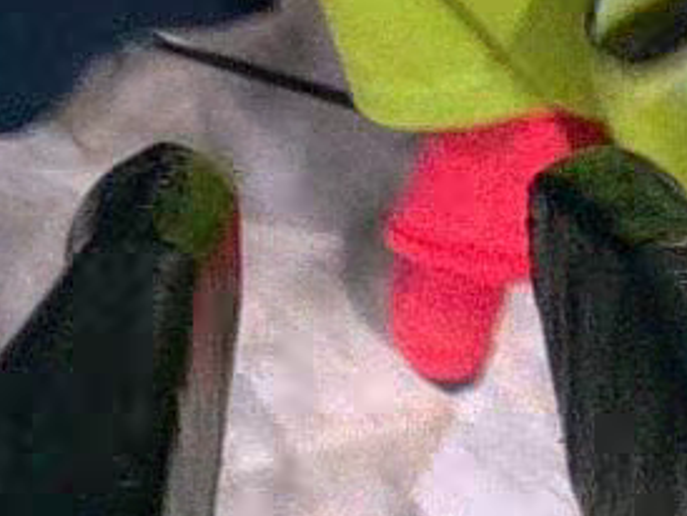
Where along the depth axis is the spot at pixel x=384, y=414, counting from the camera in m? Just the number. -> 0.878
Range to the spot at pixel x=565, y=8 in m? Just the number. -> 0.281
Report the depth value at the spot at pixel x=582, y=444. [m] Just the number. -> 0.090
